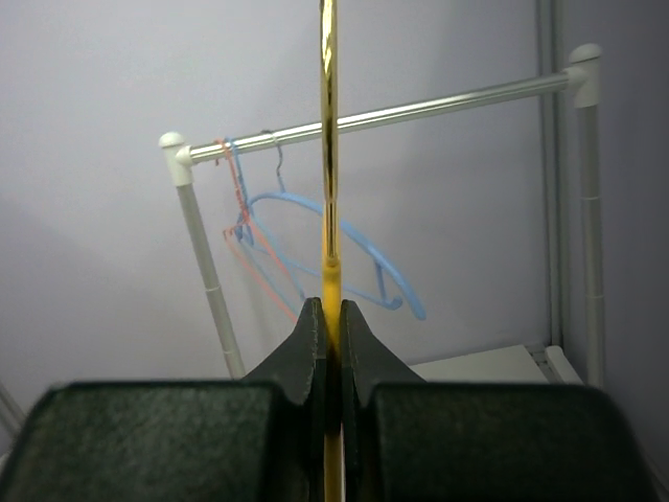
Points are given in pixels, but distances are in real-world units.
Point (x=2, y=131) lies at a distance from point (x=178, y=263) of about 35.1 centimetres.
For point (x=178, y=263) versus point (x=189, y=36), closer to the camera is point (x=189, y=36).
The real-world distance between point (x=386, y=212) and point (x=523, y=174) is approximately 24.8 centimetres.
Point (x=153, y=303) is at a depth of 80.6 centimetres.
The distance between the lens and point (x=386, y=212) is 73.9 centimetres.
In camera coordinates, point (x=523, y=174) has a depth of 71.5 centimetres.
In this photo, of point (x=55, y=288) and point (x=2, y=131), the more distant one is point (x=55, y=288).
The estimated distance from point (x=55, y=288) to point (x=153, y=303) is 18.7 centimetres.
